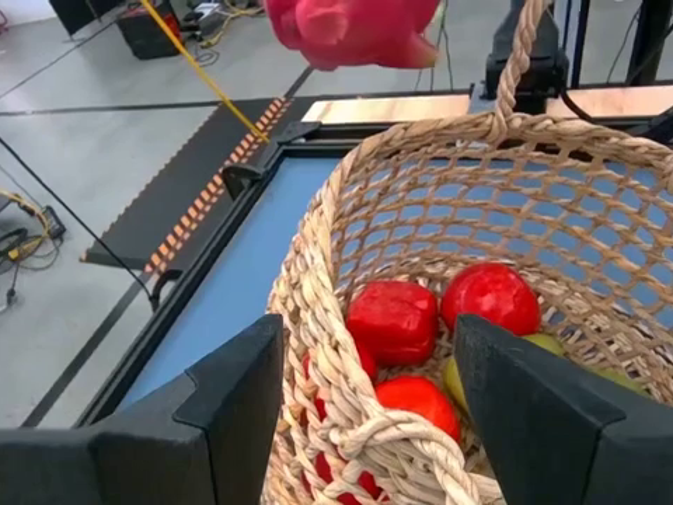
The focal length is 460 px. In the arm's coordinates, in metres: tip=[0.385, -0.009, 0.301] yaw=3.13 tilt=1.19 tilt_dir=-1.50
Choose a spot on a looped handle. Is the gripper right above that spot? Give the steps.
Looped handle: at (400, 448)
Where the gripper would land: (407, 490)
Offset right in the picture ≈ 0.000 m
Offset up in the picture ≈ 0.010 m
Picture right, in the arm's axes = (cos(yaw), sin(yaw)) = (cos(3.13), sin(3.13)) = (-1.000, 0.012)
Picture up, in the arm's axes = (-sin(yaw), cos(yaw)) = (-0.012, -1.000)
Move = offset right × picture right + offset up × picture up = 0.000 × (-1.000, 0.012) + 0.010 × (-0.012, -1.000) = (0.000, -0.010) m
Goal = tip + move = (0.385, -0.009) + (0.000, -0.010) = (0.385, -0.019) m
Length of the move = √(0.000² + (-0.010)²) = 0.010 m
Lined up (within 0.02 m)? 0.010 < 0.02, so yes
